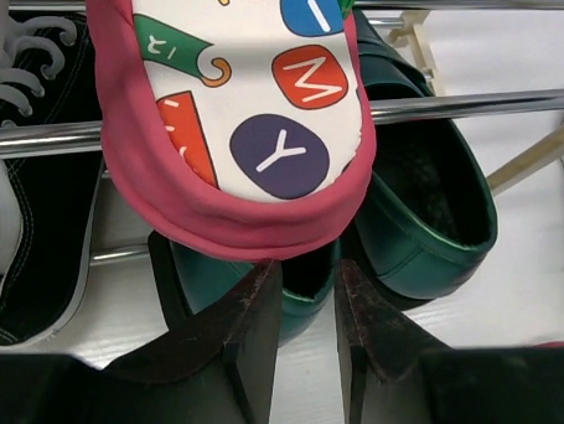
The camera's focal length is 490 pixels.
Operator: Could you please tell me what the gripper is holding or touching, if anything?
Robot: It appears to be holding or touching the pink-edged item with colourful letters on it.
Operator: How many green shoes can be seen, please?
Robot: Two
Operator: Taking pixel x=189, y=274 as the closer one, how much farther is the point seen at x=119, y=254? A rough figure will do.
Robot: 0.07 m
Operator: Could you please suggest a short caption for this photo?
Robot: Footwear on a metal rack
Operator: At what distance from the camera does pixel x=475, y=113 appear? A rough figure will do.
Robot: 0.21 m
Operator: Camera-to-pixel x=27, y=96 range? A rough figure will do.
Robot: 0.27 m
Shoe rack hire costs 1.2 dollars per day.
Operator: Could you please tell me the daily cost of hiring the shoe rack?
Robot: Hiring the shoe rack costs 1.2 dollars per day.
